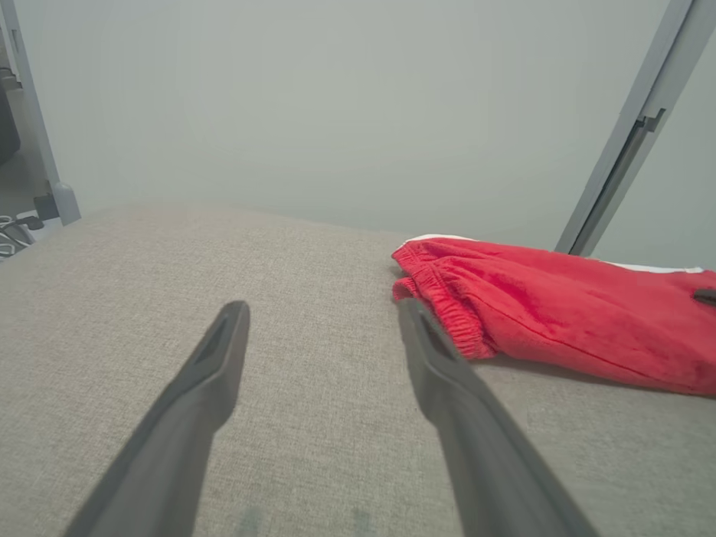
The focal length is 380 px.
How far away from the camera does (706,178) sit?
63.5cm

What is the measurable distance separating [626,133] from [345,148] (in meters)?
0.45

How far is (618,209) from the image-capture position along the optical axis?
0.68 m

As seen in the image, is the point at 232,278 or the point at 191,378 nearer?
the point at 191,378

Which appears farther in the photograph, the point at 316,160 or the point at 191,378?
the point at 316,160

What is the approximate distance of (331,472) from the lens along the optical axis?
173mm

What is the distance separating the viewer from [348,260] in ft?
1.12

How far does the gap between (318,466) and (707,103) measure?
0.77 m

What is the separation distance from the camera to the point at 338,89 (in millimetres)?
604

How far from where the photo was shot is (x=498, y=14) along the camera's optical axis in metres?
0.55

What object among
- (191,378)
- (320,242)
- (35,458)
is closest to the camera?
(191,378)

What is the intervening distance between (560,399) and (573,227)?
21.80 inches

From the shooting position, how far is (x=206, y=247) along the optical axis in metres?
0.34

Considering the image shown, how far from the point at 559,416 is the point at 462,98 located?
520 millimetres

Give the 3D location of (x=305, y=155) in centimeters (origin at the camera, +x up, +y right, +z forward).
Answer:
(19.5, -9.2, 65.3)

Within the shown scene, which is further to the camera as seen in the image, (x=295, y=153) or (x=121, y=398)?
(x=295, y=153)

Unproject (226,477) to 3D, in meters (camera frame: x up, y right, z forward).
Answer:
(-0.097, -0.061, 0.164)

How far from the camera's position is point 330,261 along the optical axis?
0.34m

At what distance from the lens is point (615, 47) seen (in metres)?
0.56

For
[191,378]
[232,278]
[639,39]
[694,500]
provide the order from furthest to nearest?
[639,39], [232,278], [694,500], [191,378]

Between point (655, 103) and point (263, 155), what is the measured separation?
0.63m

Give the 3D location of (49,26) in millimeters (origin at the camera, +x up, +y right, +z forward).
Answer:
(392, -495, 562)

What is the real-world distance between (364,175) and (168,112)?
355 millimetres
